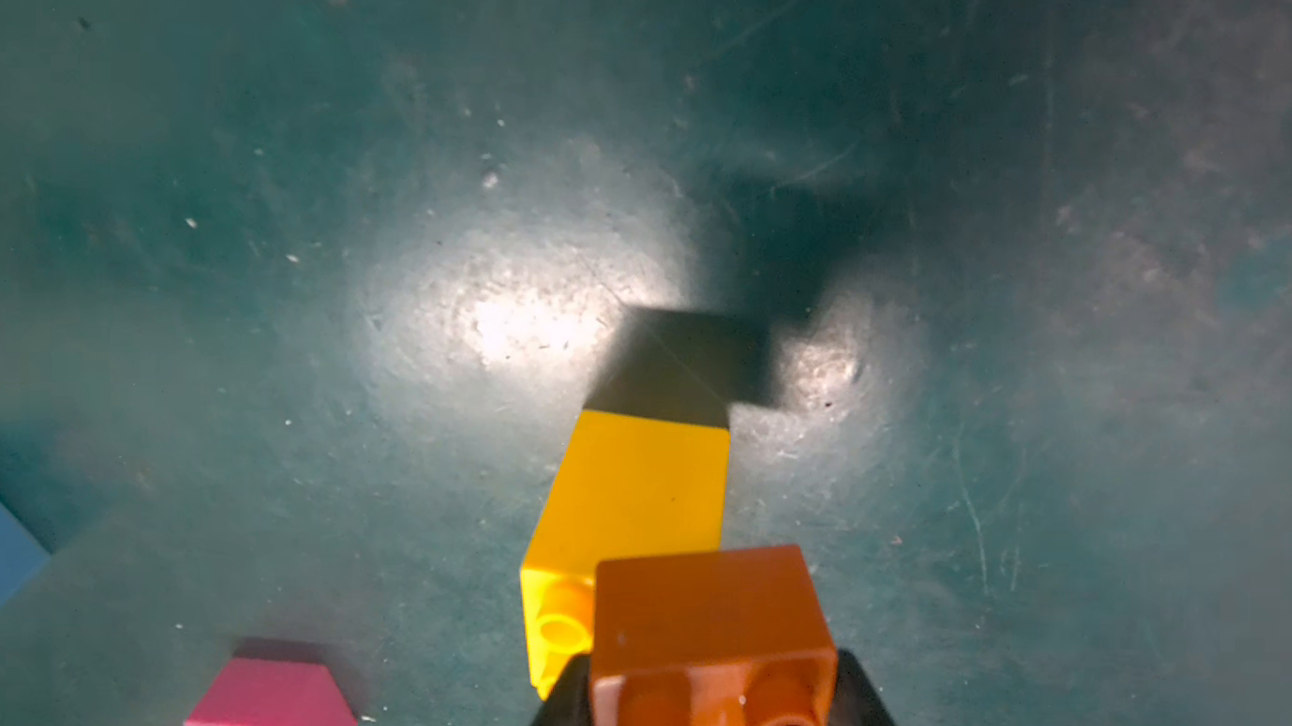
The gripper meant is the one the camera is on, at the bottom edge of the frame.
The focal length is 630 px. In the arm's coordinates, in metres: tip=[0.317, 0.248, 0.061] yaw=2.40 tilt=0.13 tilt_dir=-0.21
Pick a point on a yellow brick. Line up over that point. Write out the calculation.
Yellow brick: pixel (639, 479)
Spot straight below the gripper: (693, 696)
Offset right in the picture ~ -0.015 m
Offset up in the picture ~ 0.009 m
Picture right, in the arm's axes = (cos(yaw), sin(yaw)) = (cos(2.40), sin(2.40)) = (-0.737, 0.675)
Picture up, in the arm's axes = (-sin(yaw), cos(yaw)) = (-0.675, -0.737)
Move = offset right * picture right + offset up * picture up = -0.015 * (-0.737, 0.675) + 0.009 * (-0.675, -0.737) = (0.005, -0.017) m
Goal = tip + move = (0.317, 0.248) + (0.005, -0.017) = (0.322, 0.231) m
Distance to move = sqrt(0.005**2 + (-0.017)**2) = 0.018 m
Already lined up (within 0.02 m)? 0.018 < 0.02, so yes
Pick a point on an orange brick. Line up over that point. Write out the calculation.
Orange brick: pixel (714, 651)
Spot straight below the gripper: (693, 696)
Offset right in the picture ~ 0.002 m
Offset up in the picture ~ 0.024 m
Picture right, in the arm's axes = (cos(yaw), sin(yaw)) = (cos(2.40), sin(2.40)) = (-0.737, 0.675)
Picture up, in the arm's axes = (-sin(yaw), cos(yaw)) = (-0.675, -0.737)
Move = offset right * picture right + offset up * picture up = 0.002 * (-0.737, 0.675) + 0.024 * (-0.675, -0.737) = (-0.018, -0.016) m
Goal = tip + move = (0.317, 0.248) + (-0.018, -0.016) = (0.299, 0.232) m
Distance to move = sqrt((-0.018)**2 + (-0.016)**2) = 0.024 m
Already lined up (within 0.02 m)? 0.024 >= 0.02, so no
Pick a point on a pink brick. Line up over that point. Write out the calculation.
Pink brick: pixel (271, 725)
Spot straight below the gripper: (693, 696)
Offset right in the picture ~ -0.125 m
Offset up in the picture ~ -0.089 m
Picture right, in the arm's axes = (cos(yaw), sin(yaw)) = (cos(2.40), sin(2.40)) = (-0.737, 0.675)
Picture up, in the arm's axes = (-sin(yaw), cos(yaw)) = (-0.675, -0.737)
Move = offset right * picture right + offset up * picture up = -0.125 * (-0.737, 0.675) + (-0.089) * (-0.675, -0.737) = (0.152, -0.019) m
Goal = tip + move = (0.317, 0.248) + (0.152, -0.019) = (0.469, 0.229) m
Distance to move = sqrt(0.152**2 + (-0.019)**2) = 0.153 m
Already lined up (within 0.02 m)? 0.153 >= 0.02, so no
